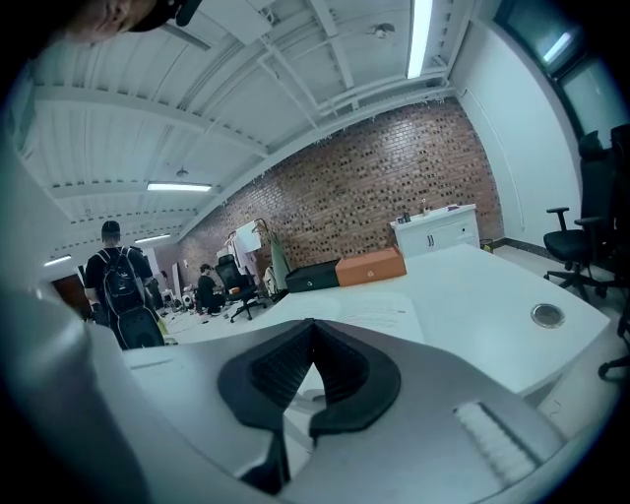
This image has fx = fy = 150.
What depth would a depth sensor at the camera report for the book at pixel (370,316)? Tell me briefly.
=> About 30 centimetres from the camera.
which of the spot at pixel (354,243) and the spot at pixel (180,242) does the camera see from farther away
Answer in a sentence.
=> The spot at pixel (180,242) is more distant.
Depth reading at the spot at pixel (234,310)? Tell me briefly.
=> Approximately 248 centimetres.
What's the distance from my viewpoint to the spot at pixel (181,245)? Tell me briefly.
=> 433 centimetres.
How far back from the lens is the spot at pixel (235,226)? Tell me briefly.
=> 299 centimetres.
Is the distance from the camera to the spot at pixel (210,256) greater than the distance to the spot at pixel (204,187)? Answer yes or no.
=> yes
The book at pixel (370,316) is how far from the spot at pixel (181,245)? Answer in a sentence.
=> It comes to 644 centimetres.
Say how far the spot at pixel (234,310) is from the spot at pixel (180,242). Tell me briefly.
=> roughly 414 centimetres
